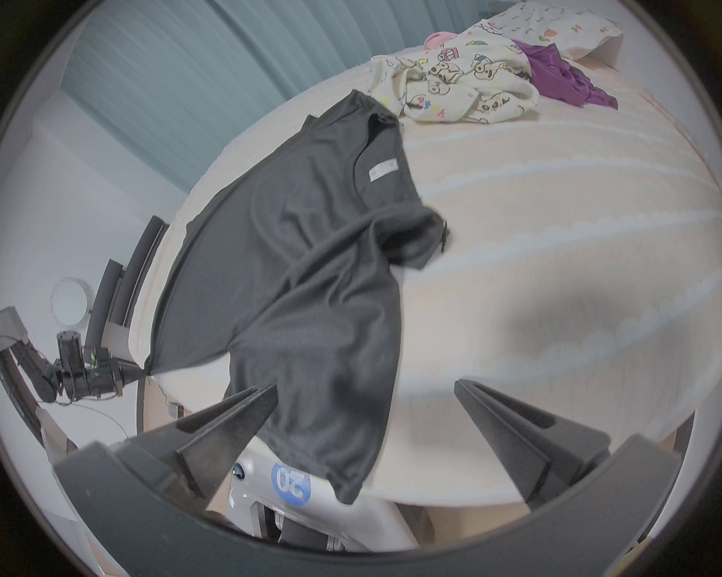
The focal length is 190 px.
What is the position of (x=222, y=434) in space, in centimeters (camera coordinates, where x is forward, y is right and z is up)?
(4.9, -4.7, -5.0)

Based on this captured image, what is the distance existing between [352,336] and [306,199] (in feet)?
0.562

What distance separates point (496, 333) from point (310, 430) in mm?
133

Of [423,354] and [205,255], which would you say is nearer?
[423,354]

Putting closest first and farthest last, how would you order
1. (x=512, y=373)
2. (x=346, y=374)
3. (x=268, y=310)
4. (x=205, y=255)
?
1. (x=512, y=373)
2. (x=346, y=374)
3. (x=268, y=310)
4. (x=205, y=255)

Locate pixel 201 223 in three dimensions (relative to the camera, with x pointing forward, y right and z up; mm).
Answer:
(389, -396, 163)

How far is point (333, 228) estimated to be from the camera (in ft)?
0.570

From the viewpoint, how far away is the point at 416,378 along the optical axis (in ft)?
0.351

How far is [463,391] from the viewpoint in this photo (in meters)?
0.079

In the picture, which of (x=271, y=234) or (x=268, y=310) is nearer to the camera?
(x=268, y=310)

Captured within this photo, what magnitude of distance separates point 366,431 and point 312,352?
0.210 ft

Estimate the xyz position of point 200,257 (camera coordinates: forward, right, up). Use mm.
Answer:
(312, -311, 60)

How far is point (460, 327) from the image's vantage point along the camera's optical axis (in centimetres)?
10.7

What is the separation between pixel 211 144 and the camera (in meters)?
1.256

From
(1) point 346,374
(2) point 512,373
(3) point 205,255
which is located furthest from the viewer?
(3) point 205,255

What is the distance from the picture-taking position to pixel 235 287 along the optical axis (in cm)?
21.4

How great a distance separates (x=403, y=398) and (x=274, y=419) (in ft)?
0.328

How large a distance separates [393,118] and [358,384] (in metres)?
0.277

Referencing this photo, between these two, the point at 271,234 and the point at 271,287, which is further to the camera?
the point at 271,234

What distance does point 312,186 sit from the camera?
0.719ft

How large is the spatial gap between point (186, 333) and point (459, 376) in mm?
359

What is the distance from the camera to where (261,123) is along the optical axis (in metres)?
0.763

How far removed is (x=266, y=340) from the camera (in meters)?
0.157
